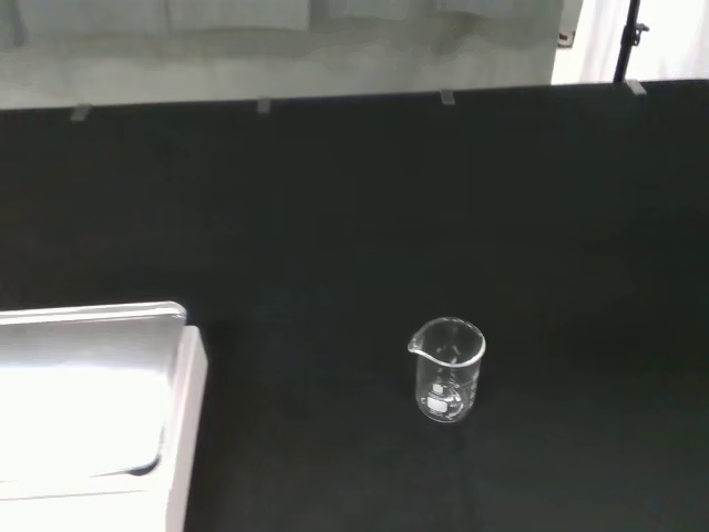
### Please tell me the depth of the spot at (229, 481) as seen from the camera.
53 centimetres

### Depth estimate for the spot at (681, 40), please.
124 centimetres

### Check the photo: how much farther is the spot at (396, 23) than the spot at (270, 341)?
41 centimetres

### Please report the distance between the lens and the spot at (361, 81).
110 centimetres

### From where this photo was taken, how far away is the spot at (21, 229)?
77 centimetres

### Straight-line distance, the spot at (270, 341) to the spot at (229, 481)?
15 centimetres

